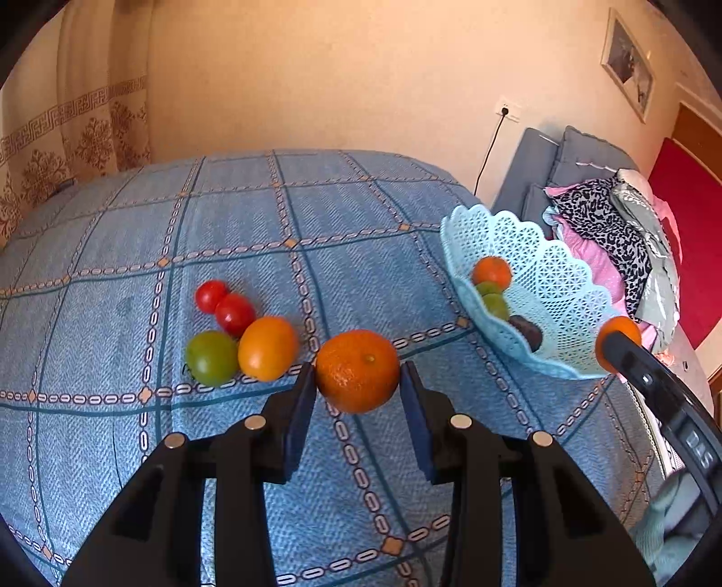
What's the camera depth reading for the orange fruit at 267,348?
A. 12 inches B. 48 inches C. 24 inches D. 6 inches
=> D
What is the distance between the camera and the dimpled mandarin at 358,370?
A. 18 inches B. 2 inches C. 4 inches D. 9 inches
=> C
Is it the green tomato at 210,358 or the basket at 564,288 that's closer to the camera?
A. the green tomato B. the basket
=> A
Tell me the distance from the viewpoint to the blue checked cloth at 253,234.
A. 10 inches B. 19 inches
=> A
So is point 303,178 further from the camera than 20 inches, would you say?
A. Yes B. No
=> B
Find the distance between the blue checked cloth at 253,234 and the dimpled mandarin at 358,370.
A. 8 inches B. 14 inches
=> A
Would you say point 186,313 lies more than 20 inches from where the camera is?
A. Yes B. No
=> B
